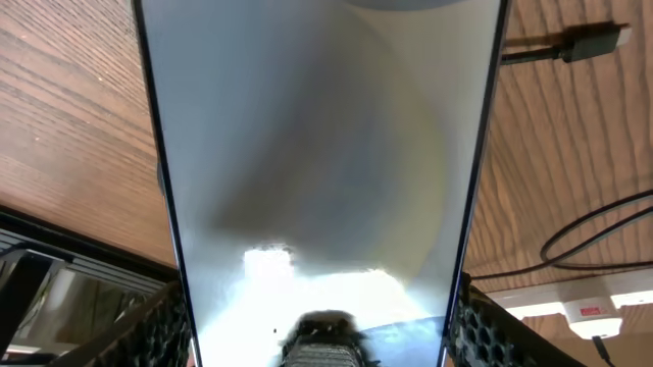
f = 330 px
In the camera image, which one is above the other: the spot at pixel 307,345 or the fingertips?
The fingertips
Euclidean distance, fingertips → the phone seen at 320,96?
About 5.9cm
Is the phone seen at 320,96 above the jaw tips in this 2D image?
Yes
